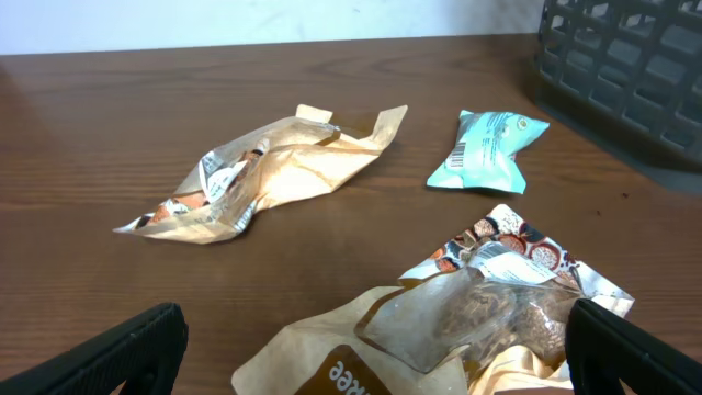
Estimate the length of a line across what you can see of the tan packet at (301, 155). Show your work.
Actual size ≈ 22.0 cm
Edges: (145, 236), (393, 108)
Apparent size = sqrt((393 - 145)^2 + (236 - 108)^2) = 279 px
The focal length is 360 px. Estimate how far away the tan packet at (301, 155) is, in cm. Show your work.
Distance from the camera = focal length * actual size / apparent size = 360 * 22.0 / 279 = 28.4 cm
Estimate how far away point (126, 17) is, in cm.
53.3
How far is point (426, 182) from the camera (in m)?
0.327
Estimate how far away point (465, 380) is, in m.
0.168
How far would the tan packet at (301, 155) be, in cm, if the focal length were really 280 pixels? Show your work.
Distance from the camera = focal length * actual size / apparent size = 280 * 22.0 / 279 = 22.1 cm
